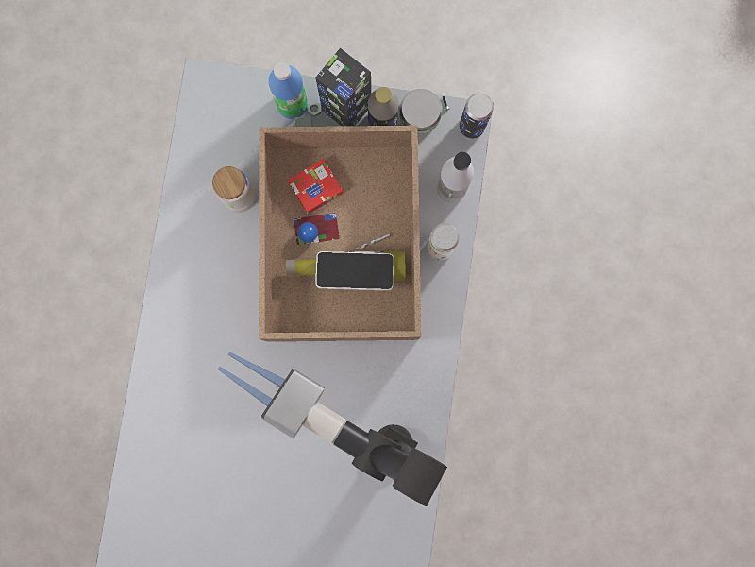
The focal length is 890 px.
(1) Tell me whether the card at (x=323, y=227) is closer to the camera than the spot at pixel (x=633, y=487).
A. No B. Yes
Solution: B
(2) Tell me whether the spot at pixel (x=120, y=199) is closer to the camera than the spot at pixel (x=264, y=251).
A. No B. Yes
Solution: A
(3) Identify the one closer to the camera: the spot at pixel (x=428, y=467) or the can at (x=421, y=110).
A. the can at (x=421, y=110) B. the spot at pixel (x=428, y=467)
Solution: B
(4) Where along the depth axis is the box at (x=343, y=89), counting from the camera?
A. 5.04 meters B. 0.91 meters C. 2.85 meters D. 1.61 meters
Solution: D
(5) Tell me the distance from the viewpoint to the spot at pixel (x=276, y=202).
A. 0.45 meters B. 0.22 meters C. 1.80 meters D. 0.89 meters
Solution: C
